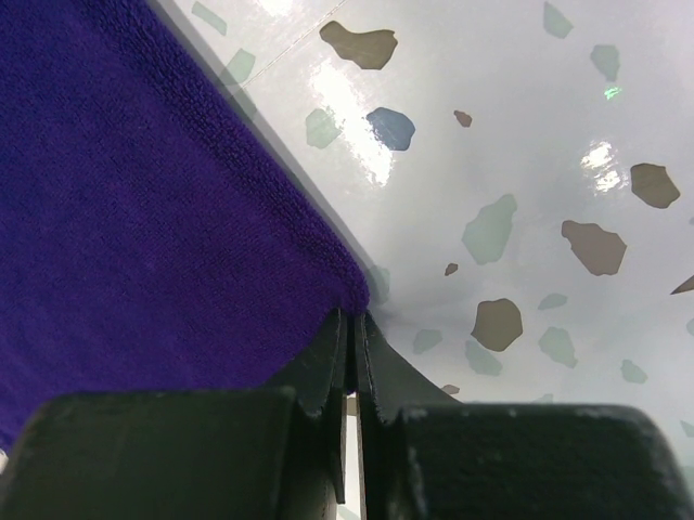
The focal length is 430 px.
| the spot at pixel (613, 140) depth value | 10.2 centimetres. |
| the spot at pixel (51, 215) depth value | 15.5 centimetres. |
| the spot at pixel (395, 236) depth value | 13.1 centimetres. |
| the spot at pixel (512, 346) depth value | 14.0 centimetres. |
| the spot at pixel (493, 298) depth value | 13.3 centimetres. |
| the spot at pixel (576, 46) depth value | 9.4 centimetres. |
